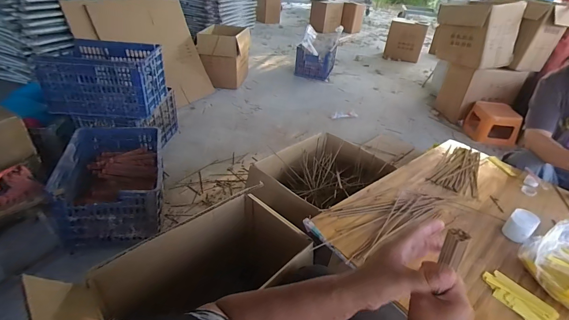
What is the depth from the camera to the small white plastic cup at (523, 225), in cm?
75.8
